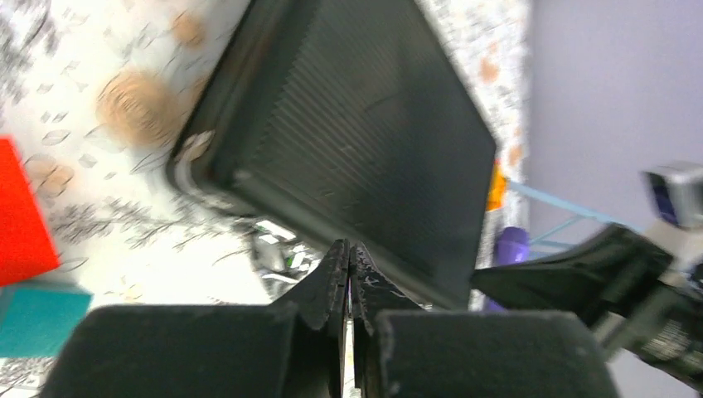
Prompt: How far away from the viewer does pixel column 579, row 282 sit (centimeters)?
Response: 26.3 centimeters, roughly.

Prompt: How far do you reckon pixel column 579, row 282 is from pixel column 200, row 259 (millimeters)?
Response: That's roughly 266 millimeters.

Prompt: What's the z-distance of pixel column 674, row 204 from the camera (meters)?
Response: I'd say 0.245 meters.

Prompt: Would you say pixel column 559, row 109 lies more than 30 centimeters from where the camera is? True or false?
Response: True

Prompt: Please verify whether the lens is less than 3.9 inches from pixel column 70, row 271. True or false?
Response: False

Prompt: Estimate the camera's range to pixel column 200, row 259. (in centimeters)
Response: 20.9 centimeters from the camera.

